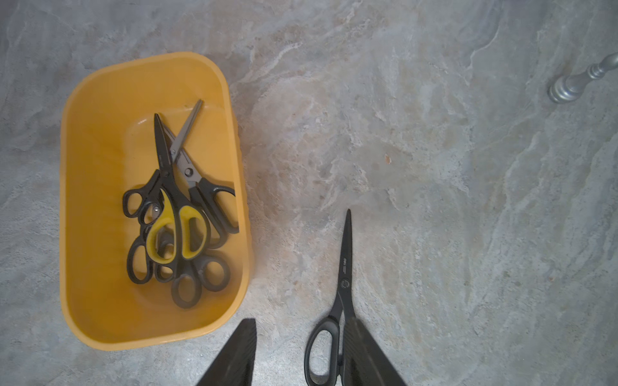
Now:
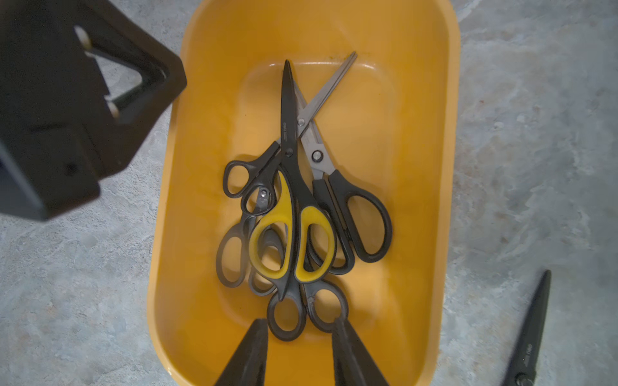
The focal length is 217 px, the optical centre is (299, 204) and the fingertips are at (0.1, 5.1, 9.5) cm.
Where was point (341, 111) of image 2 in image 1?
[202, 138]
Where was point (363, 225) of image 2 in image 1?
[228, 210]
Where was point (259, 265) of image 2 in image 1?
[157, 258]
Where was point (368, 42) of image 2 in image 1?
[207, 91]
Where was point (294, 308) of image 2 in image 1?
[192, 283]
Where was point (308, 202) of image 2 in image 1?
[184, 204]
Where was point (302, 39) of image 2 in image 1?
[164, 98]
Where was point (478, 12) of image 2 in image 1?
[282, 61]
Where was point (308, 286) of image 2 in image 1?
[196, 263]
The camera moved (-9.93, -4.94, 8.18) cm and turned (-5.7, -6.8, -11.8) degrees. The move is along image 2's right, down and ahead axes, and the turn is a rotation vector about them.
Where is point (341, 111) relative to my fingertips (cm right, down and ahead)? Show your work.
Match in image 1: (202, 138)
Lens distortion: small
With the camera's turn undone = (202, 138) rotated by (5.7, 6.8, 11.8) degrees = (246, 101)
Disparity in x = 246 - 341 = -95 px
Pixels from centre = 246 - 299 = -53 px
Depth = (focal length · move right - pixels from centre · move ahead) / disparity = (217 · (-9.93) - (-53) · 8.18) / (-95) = (-2154.81 - (-433.54)) / (-95) = -1721.27 / (-95) = 18.1 cm
Right of the camera ≈ 3.5 cm
Down from the camera ≈ -7.3 cm
Offset = (right, down, depth) - fingertips = (3.5, -7.3, 18.1) - (0.1, 5.1, 9.5) = (3.4, -12.4, 8.6) cm
Would closing now pinch that exact spot? no
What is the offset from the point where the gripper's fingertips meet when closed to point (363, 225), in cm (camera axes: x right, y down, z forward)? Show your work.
Match in image 1: (228, 210)
Lens distortion: small
With the camera's turn undone = (228, 210) rotated by (5.7, 6.8, 11.8) degrees = (258, 177)
Disparity in x = 258 - 363 = -105 px
Pixels from centre = 258 - 299 = -41 px
Depth = (focal length · move right - pixels from centre · move ahead) / disparity = (217 · (-9.93) - (-41) · 8.18) / (-105) = (-2154.81 - (-335.38)) / (-105) = -1819.43 / (-105) = 17.3 cm
Right of the camera = (x - centre x) · depth / focal length = (363 - 299) · 17.3 / 217 = 5.1 cm
Down from the camera = (y - centre y) · depth / focal length = (225 - 204) · 17.3 / 217 = 1.7 cm
Offset = (right, down, depth) - fingertips = (5.1, 1.7, 17.3) - (0.1, 5.1, 9.5) = (5.0, -3.4, 7.8) cm
Would closing now pinch that exact spot? no
